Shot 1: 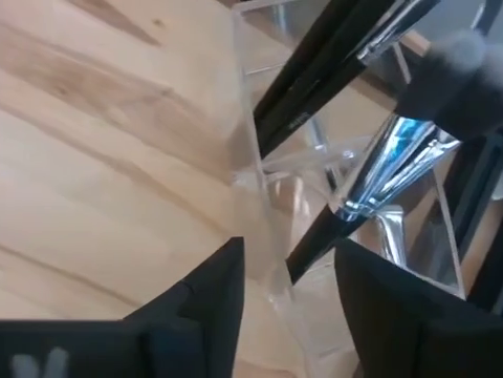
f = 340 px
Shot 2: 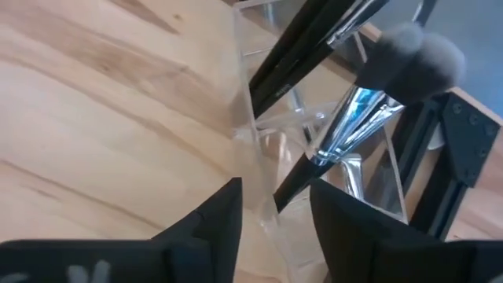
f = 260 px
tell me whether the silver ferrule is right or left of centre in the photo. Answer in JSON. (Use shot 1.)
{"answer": "right"}
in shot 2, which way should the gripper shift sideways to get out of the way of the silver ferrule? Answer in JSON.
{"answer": "left"}
